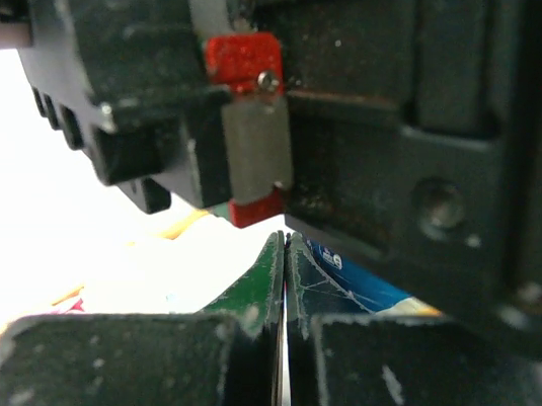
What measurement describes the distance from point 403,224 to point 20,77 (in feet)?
1.75

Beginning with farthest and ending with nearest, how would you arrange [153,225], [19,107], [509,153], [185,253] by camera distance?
[153,225]
[185,253]
[19,107]
[509,153]

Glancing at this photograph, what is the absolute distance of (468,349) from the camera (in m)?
0.03

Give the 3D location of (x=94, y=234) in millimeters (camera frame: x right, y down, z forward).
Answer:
(-256, 46, 587)

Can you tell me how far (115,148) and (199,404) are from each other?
0.117ft

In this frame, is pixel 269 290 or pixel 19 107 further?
pixel 19 107

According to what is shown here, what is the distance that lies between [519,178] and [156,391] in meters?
0.03

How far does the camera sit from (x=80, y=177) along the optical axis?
1.778 feet

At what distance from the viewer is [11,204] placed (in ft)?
1.65

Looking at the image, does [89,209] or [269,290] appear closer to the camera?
[269,290]

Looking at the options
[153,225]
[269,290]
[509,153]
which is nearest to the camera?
[509,153]

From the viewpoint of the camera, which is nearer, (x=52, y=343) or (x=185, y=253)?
(x=52, y=343)

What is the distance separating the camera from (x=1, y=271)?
20.83 inches

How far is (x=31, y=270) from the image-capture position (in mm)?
553

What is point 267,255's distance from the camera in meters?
0.12

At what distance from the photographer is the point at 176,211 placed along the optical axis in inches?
26.00

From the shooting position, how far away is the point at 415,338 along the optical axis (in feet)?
0.10

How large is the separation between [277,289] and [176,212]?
1.936ft

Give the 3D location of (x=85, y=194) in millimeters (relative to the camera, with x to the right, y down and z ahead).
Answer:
(-255, -11, 555)

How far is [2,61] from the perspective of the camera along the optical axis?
0.44m

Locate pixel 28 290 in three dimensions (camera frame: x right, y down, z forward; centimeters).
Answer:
(-33.4, 12.1, 56.1)
